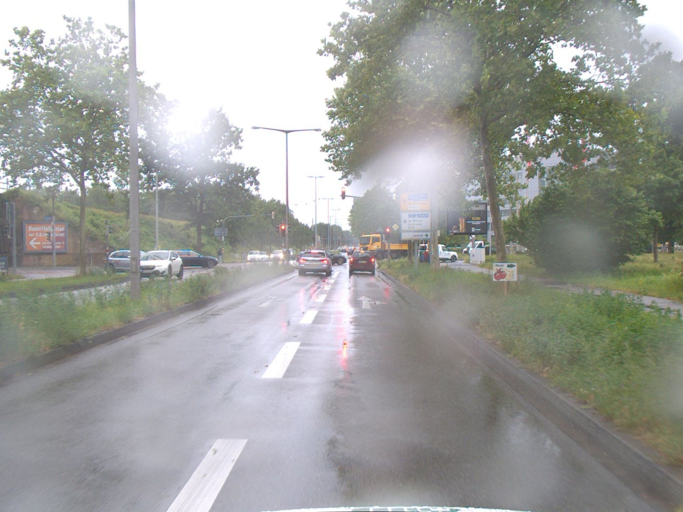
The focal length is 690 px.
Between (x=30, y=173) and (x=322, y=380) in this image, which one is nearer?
(x=322, y=380)

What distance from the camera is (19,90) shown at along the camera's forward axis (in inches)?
1263

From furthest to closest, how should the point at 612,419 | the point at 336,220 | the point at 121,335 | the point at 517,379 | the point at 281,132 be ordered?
the point at 281,132, the point at 336,220, the point at 121,335, the point at 517,379, the point at 612,419

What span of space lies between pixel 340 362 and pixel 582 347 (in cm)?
333

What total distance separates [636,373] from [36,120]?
33752 millimetres

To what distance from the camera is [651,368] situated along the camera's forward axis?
594 cm

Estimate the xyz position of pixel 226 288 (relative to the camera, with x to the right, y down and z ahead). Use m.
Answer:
(-3.71, 1.00, 22.33)

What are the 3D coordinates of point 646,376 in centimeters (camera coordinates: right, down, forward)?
(266, 100, 592)

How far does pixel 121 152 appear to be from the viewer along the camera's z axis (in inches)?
1533

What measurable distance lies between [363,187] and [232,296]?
77.2ft

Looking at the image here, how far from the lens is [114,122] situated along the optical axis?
3387 cm

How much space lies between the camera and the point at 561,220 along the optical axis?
34.0 metres

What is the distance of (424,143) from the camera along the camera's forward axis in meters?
29.1

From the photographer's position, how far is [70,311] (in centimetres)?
1022

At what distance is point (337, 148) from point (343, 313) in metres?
10.5

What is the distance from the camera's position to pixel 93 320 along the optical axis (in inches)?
461

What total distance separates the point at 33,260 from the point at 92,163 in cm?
3449

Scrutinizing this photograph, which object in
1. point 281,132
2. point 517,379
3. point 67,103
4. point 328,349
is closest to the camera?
point 517,379

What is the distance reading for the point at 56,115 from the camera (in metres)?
32.9

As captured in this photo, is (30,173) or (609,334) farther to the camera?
(30,173)

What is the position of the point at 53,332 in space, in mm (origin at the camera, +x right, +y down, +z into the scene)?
(-4083, 1033, 9965)

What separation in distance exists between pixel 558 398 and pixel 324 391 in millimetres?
2489

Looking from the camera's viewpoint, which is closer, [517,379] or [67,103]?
[517,379]
